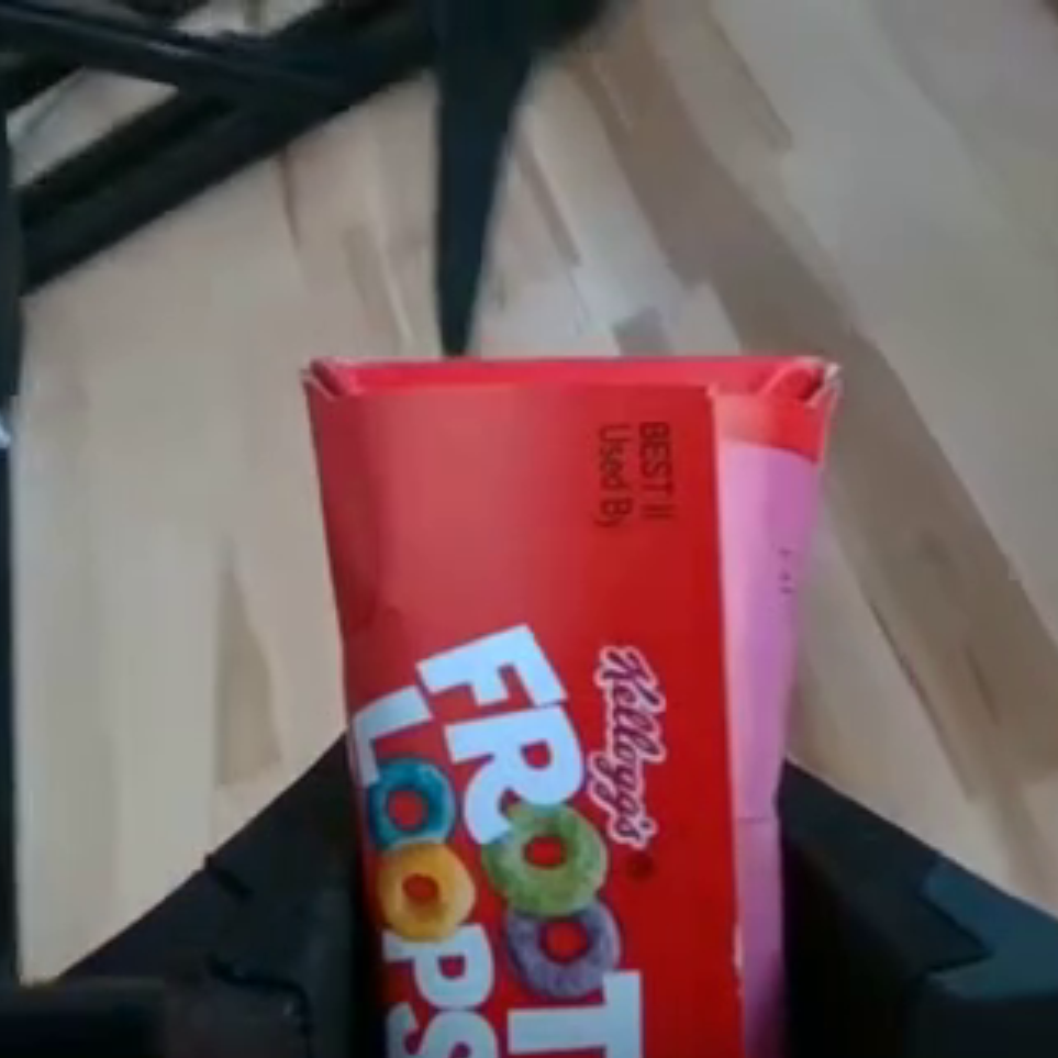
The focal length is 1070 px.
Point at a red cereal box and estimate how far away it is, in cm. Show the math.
Pixel: (571, 499)
Edges: (358, 775), (780, 770)
Size in the image = √((780 - 358)² + (775 - 770)²) = 422 px
Actual size ≈ 2.9 cm
Depth = focal length · actual size / size in the image = 1070 · 2.9 / 422 = 7.4 cm
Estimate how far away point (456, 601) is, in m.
0.073
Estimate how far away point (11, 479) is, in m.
0.575
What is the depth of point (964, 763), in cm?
33.0
